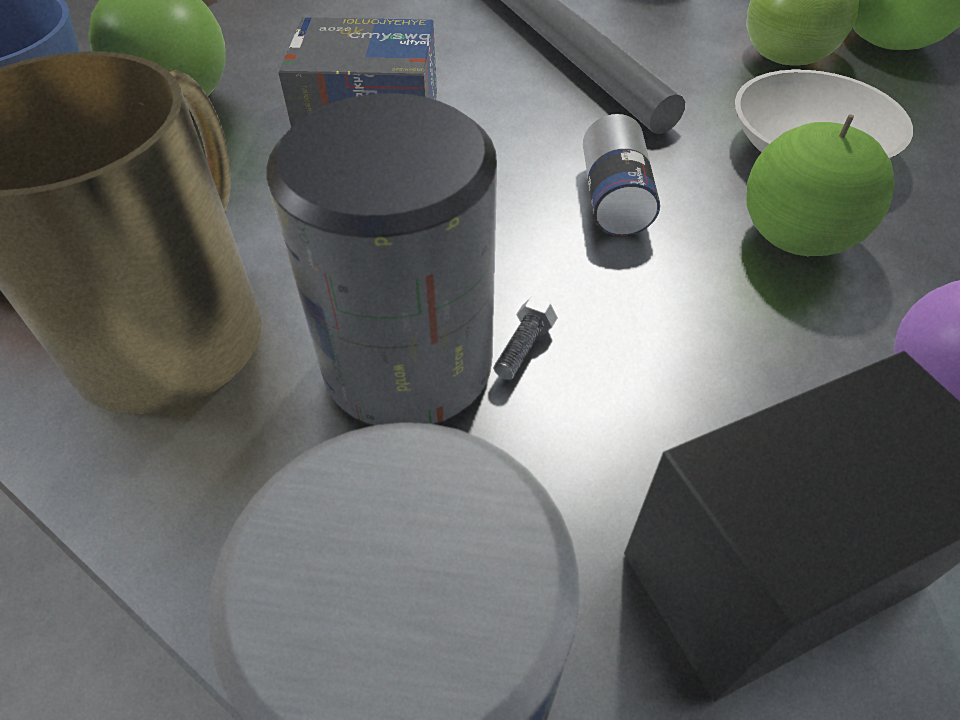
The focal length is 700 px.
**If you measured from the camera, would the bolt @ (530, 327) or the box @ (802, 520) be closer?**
The box is closer.

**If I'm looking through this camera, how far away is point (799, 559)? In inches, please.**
It's about 7 in away.

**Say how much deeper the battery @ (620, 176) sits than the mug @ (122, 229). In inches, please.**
Estimated 4 in.

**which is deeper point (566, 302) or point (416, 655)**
Point (566, 302).

